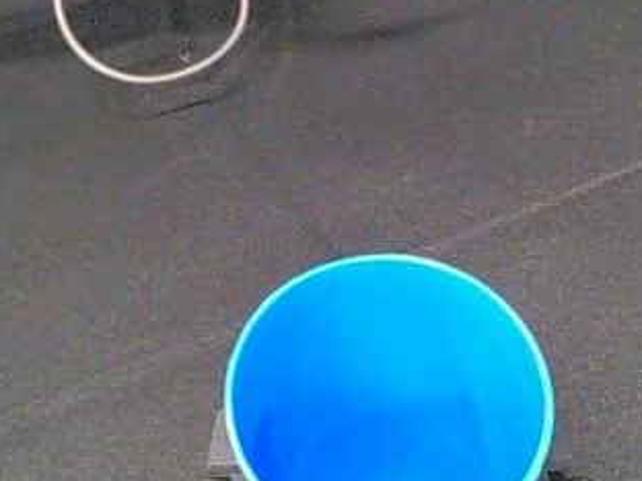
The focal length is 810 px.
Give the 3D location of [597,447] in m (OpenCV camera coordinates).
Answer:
(0.078, 0.058, 0.228)

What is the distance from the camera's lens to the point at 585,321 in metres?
0.26

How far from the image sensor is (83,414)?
25.6cm

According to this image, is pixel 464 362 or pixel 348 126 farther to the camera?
pixel 348 126

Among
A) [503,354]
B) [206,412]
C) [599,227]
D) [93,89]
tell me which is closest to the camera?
[503,354]

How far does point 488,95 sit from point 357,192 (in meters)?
0.09

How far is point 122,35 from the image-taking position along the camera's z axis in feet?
1.42

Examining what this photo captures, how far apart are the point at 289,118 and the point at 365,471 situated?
19.4 cm

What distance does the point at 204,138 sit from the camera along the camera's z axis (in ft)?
1.18

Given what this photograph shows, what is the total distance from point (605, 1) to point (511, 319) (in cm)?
30.0

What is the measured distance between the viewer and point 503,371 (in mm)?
172

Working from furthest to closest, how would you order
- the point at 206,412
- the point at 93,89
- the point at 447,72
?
the point at 93,89, the point at 447,72, the point at 206,412

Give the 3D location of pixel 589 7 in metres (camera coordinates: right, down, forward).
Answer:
(0.136, -0.119, 0.405)

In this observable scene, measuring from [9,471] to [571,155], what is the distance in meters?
0.23

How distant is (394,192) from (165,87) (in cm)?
14.0

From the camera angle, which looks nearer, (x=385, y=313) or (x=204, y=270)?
(x=385, y=313)

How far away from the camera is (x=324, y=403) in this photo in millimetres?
189

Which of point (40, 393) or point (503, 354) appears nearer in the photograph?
point (503, 354)

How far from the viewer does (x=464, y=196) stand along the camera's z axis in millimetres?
311

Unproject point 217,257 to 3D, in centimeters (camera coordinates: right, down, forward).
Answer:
(-3.8, 0.6, 30.1)

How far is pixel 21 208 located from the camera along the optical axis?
1.103 feet

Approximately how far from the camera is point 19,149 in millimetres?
369

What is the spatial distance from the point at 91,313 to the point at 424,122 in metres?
0.16
